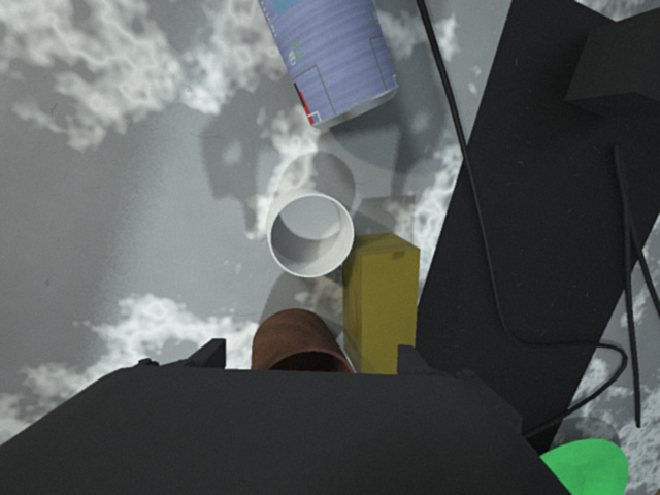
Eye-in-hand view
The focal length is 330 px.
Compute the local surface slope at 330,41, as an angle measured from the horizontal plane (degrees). 19
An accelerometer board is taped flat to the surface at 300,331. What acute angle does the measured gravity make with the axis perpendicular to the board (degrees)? 87
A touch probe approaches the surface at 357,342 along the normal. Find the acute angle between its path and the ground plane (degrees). 1
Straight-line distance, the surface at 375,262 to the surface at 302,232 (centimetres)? 5.3
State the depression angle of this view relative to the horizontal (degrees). 67
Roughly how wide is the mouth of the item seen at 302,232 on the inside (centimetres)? 5.0
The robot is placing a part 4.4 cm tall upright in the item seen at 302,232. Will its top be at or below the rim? no
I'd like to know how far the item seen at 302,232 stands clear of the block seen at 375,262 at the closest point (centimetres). 0.4
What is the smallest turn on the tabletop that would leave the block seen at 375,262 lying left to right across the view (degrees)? 88
